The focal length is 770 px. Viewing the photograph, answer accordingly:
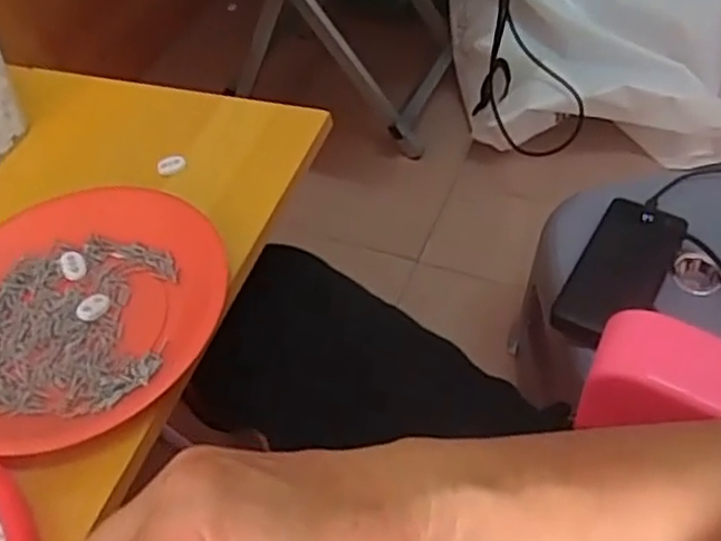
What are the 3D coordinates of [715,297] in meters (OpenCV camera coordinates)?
(0.318, 0.023, 0.677)

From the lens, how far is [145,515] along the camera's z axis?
267 millimetres

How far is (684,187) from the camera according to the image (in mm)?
718

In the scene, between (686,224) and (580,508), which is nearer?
(580,508)

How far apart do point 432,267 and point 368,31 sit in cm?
42.7

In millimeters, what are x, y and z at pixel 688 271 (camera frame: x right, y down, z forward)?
(306, 0, 705)

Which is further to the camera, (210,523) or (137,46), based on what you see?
(137,46)

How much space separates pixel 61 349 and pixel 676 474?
357 millimetres

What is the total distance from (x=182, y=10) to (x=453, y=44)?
16.79 inches

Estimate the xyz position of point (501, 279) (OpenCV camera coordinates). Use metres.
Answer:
(0.201, 0.011, 1.078)

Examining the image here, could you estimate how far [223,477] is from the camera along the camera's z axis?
267 mm

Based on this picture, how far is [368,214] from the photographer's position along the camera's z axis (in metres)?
1.20

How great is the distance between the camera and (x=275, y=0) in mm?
1122

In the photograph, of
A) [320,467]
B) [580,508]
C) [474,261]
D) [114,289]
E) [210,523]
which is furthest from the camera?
[474,261]

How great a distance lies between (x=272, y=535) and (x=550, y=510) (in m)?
0.12

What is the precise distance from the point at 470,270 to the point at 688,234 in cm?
43.6

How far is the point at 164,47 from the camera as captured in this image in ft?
4.02

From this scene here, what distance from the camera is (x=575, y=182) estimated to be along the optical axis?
1.16 metres

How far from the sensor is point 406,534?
0.28 m

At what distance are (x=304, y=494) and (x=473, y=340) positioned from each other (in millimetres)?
808

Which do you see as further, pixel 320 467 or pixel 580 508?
pixel 580 508

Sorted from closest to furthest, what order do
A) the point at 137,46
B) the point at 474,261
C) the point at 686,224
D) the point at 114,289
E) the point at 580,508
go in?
the point at 580,508 → the point at 114,289 → the point at 686,224 → the point at 474,261 → the point at 137,46

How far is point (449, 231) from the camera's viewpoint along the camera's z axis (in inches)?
44.88
